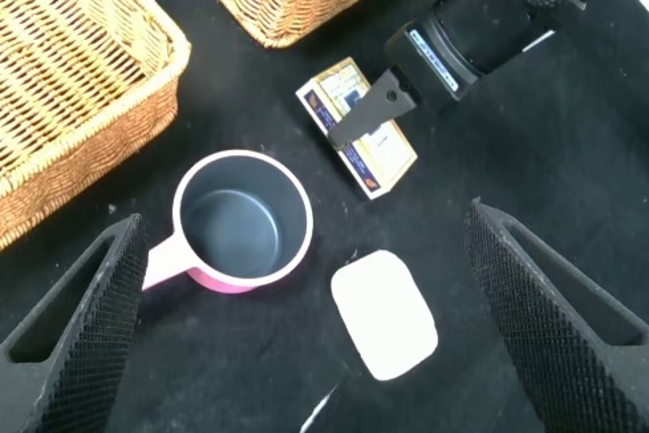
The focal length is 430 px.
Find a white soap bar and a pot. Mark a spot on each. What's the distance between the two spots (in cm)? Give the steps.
White soap bar: at (385, 315), depth ≈ 30.6 cm
Pot: at (244, 223), depth ≈ 31.1 cm
Gap in the image plane ≈ 12.0 cm
Depth gap = 31.1 - 30.6 = 0.5 cm
Straight-line distance = √(gap in the image plane² + depth gap²) = √(12.0² + 0.5²) = 12.0 cm
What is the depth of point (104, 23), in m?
0.312
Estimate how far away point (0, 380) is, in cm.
6.6
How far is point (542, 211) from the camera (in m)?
0.408
